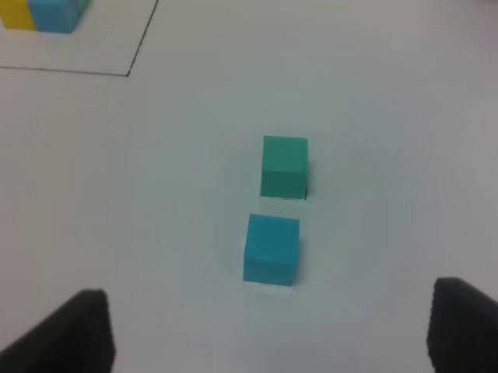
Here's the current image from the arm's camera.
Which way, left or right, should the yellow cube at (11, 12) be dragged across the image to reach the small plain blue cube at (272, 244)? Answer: right
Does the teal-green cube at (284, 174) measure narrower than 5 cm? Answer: Yes
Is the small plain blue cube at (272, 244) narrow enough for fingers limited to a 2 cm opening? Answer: No
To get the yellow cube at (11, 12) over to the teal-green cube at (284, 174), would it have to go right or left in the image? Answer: right
